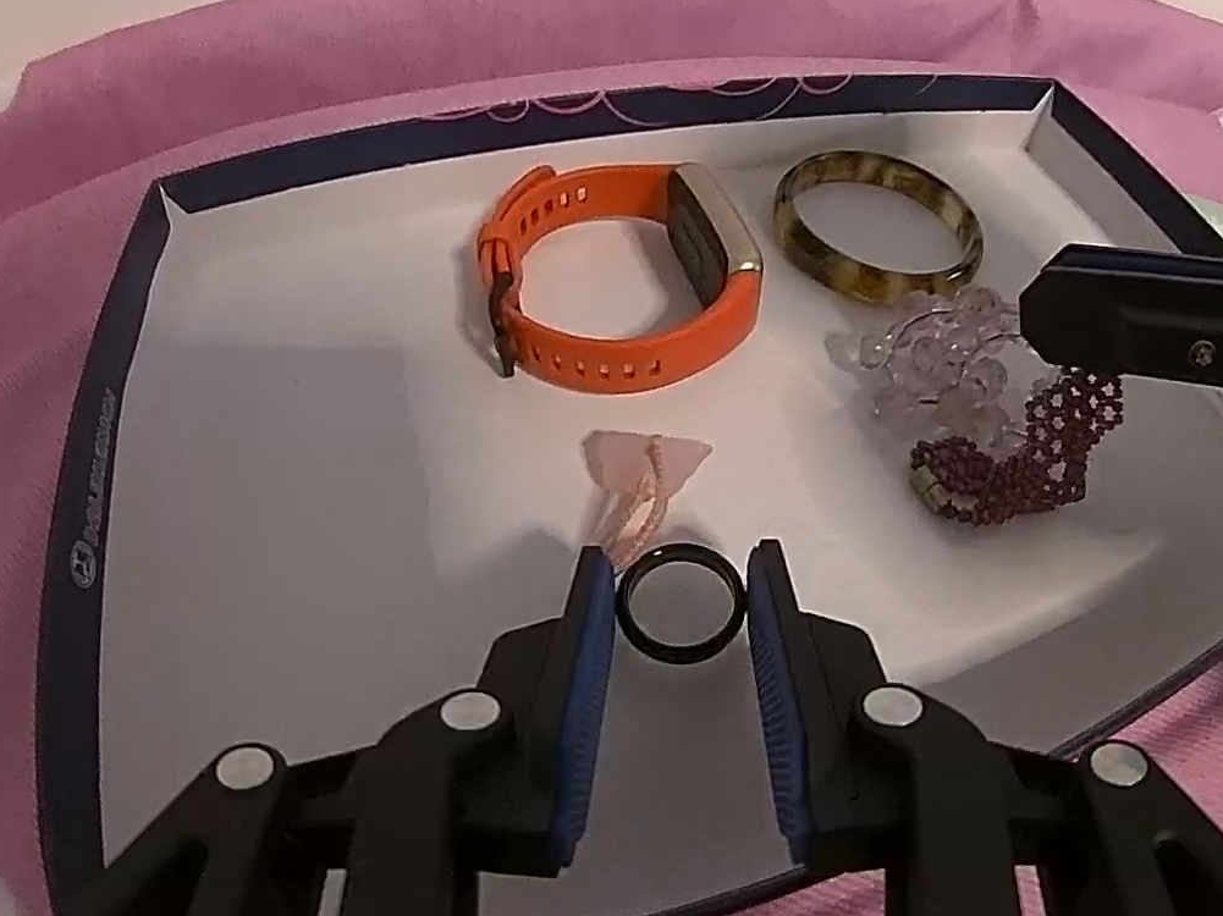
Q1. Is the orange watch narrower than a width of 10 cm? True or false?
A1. true

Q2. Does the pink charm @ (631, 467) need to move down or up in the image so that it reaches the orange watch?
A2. up

